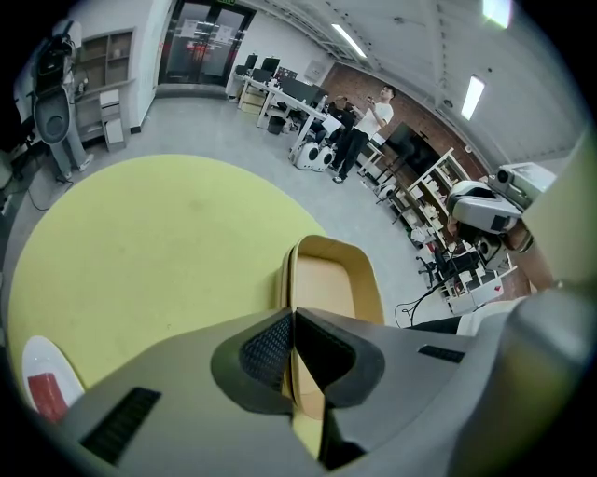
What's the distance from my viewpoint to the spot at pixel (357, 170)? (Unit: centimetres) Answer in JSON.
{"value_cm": 338.6}

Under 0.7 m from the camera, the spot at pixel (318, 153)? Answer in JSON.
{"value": false}

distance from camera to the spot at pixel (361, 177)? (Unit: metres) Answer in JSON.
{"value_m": 3.176}

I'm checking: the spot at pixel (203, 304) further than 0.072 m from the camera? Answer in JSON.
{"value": true}

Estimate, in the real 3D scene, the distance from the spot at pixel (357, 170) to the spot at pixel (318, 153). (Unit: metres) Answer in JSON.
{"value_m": 2.167}

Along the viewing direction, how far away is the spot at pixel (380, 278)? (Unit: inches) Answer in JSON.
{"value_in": 59.9}

